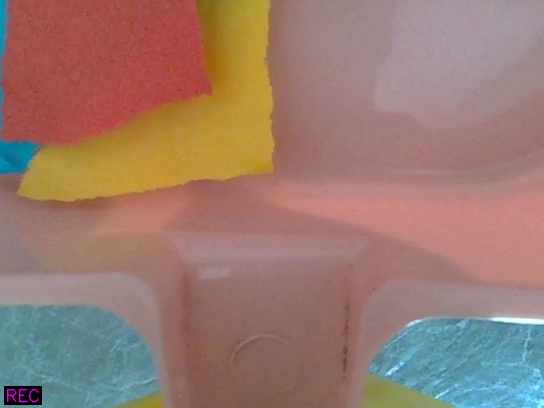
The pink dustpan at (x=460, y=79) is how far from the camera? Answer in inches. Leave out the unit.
3.2
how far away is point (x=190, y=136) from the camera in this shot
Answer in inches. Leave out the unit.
3.0
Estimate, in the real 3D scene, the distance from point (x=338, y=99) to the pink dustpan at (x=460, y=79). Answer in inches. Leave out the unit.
0.8
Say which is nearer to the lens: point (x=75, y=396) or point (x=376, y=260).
point (x=376, y=260)
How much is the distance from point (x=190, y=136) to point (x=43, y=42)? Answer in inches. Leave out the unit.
1.0
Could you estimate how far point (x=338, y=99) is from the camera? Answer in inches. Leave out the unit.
3.3
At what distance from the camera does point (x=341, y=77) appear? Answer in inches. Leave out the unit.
3.2
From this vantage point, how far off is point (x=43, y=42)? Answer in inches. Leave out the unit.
2.7
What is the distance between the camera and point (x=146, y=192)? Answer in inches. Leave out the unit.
3.1
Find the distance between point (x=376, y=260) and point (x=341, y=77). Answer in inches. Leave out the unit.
1.4
